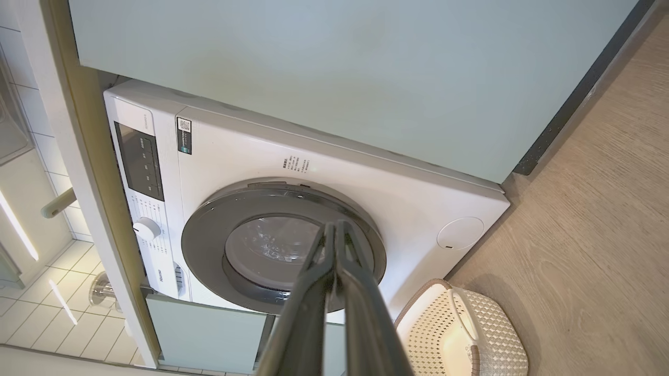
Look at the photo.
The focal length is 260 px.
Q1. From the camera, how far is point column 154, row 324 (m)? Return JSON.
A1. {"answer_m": 0.813}

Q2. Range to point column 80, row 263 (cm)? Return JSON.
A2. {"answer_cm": 124.1}

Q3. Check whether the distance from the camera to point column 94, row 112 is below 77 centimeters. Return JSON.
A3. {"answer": true}

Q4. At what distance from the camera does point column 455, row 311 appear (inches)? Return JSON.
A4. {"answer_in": 18.2}

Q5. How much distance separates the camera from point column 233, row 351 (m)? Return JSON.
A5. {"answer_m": 0.977}

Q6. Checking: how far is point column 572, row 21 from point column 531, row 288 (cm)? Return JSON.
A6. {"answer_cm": 47.4}

